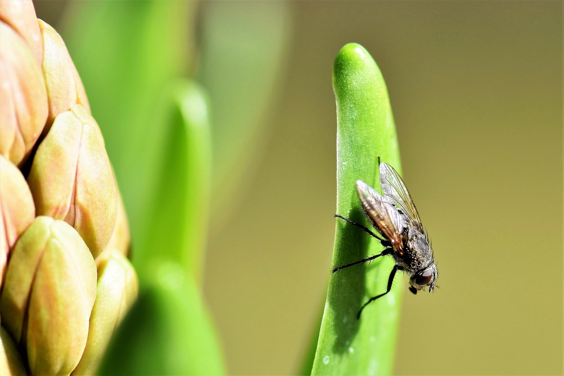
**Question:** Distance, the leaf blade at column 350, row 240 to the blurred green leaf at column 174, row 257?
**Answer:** 1.7 centimeters

